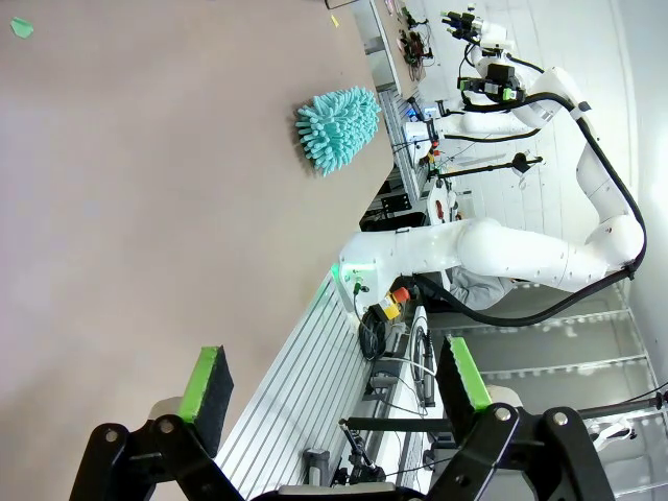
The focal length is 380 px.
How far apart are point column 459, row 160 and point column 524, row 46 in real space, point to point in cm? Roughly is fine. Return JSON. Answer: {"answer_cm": 119}
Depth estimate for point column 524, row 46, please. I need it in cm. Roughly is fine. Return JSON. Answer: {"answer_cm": 258}
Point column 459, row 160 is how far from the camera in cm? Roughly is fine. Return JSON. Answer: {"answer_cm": 304}
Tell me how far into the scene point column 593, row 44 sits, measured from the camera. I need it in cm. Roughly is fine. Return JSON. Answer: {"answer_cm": 233}
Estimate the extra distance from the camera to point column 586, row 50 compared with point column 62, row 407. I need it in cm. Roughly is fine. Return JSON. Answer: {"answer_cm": 220}
